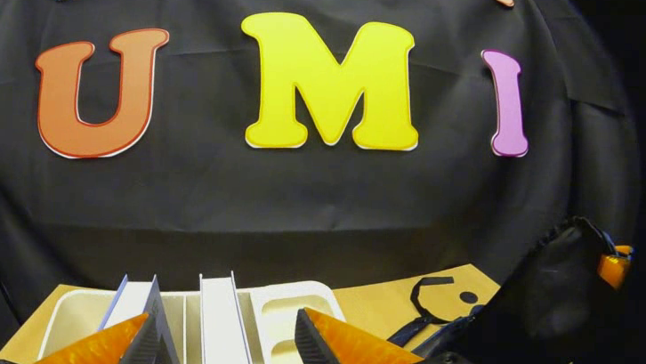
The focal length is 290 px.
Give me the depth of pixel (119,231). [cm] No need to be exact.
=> Close to 42 cm.
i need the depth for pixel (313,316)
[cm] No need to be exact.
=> Somewhere near 14 cm.
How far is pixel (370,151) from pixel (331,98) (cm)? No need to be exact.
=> roughly 13 cm
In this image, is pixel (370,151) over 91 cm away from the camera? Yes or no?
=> no
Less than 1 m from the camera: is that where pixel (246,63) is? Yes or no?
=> yes
